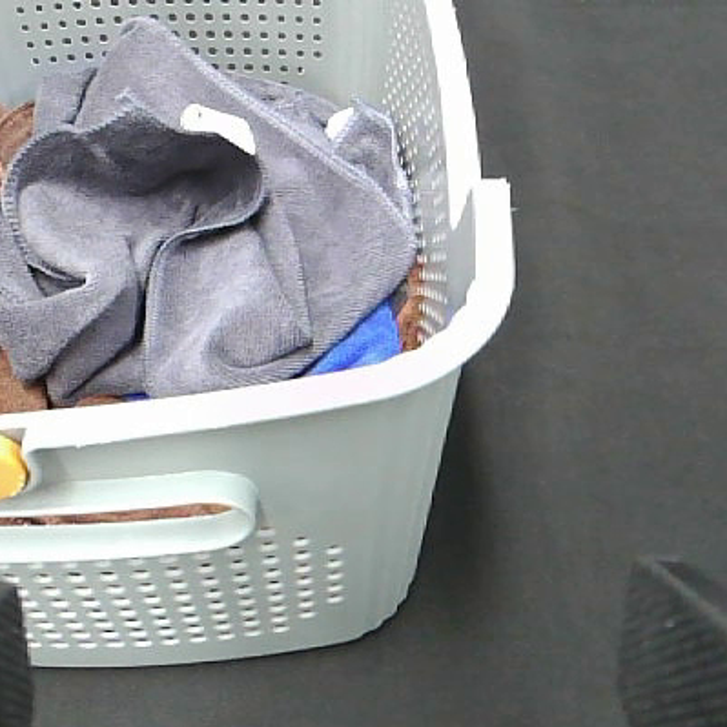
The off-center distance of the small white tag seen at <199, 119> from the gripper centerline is 0.044 metres to the left.
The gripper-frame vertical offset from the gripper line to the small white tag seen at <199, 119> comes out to 0.048 metres up.
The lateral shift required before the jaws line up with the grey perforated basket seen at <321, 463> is 0.003 metres to the right.
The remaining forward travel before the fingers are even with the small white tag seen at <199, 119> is 0.287 metres.
